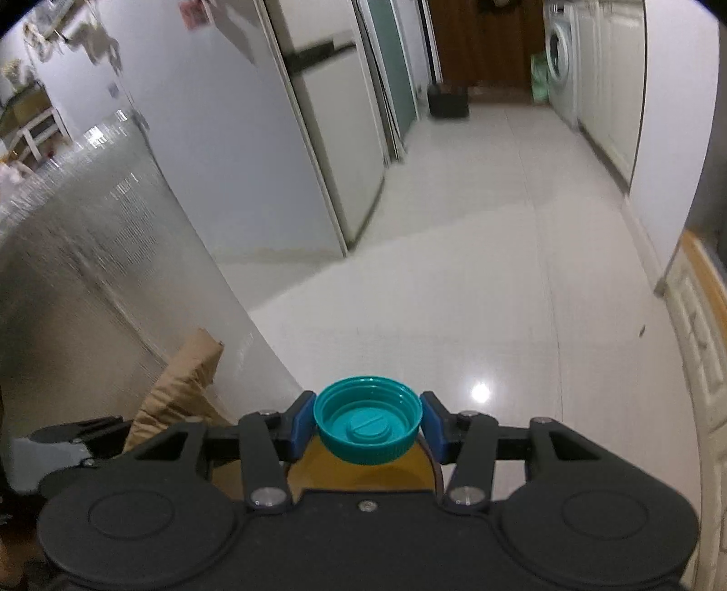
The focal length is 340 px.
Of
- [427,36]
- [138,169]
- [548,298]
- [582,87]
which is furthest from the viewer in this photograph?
[427,36]

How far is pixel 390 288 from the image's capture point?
1028 mm

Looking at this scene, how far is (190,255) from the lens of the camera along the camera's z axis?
408mm

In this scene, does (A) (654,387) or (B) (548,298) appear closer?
(A) (654,387)

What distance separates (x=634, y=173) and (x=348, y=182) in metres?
1.065

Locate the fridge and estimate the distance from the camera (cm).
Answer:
[336,137], 95.6 cm

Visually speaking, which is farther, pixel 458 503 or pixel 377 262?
pixel 377 262

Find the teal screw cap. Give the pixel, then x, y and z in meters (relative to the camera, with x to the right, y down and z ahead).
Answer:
(368,423), at (-0.001, 0.041, 0.127)

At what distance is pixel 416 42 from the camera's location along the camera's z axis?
1.809m

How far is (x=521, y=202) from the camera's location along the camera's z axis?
3.871 ft

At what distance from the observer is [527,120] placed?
5.672 ft

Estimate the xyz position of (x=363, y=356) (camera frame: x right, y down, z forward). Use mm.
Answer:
(-21, 107, 893)

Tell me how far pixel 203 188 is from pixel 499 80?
236.1 centimetres

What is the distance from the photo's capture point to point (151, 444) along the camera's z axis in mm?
72

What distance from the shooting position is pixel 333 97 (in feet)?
2.910

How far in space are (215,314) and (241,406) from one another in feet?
0.540

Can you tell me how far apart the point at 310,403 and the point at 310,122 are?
91.5 cm

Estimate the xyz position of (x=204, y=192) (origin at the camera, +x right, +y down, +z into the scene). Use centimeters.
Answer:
(-59.8, -44.2, 105.0)

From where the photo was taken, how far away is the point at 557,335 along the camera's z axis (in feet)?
2.622
